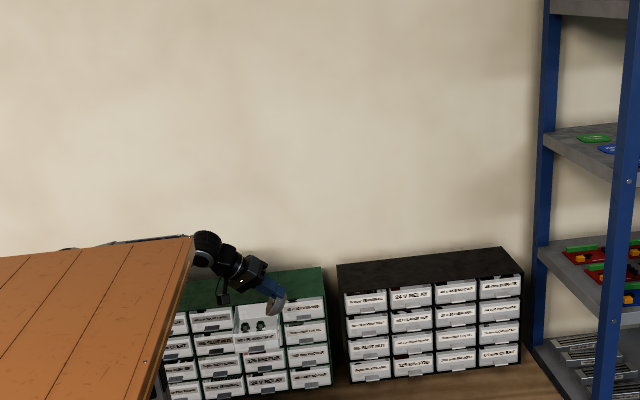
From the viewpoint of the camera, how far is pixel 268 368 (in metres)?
1.58

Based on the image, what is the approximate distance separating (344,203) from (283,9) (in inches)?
22.14

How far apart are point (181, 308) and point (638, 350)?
138.4 centimetres

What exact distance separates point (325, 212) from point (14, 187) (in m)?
0.87

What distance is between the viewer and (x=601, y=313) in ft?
4.45

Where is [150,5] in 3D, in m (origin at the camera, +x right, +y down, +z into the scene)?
(-0.429, -0.492, 1.428)

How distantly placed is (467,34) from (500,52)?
0.11 meters

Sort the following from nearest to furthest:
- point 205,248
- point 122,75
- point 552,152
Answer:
1. point 205,248
2. point 122,75
3. point 552,152

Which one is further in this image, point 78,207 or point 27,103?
point 78,207

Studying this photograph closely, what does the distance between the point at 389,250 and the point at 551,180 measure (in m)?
0.51

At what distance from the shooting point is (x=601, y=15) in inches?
48.10

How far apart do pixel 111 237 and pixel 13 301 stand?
790 mm

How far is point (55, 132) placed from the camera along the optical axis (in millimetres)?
1520

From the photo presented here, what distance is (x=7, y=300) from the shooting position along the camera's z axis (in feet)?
2.83

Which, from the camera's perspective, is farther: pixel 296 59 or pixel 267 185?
pixel 267 185

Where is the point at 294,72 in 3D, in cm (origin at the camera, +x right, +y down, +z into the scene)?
(-6.8, -34.1, 151.1)

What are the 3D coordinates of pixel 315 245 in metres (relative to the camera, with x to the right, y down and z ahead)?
(-0.013, 0.136, 1.689)

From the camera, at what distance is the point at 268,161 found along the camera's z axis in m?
1.59

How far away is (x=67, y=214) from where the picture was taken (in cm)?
160.1

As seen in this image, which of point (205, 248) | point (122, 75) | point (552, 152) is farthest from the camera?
point (552, 152)

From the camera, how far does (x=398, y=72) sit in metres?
1.53

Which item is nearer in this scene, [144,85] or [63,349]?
[63,349]

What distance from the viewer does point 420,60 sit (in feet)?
5.00
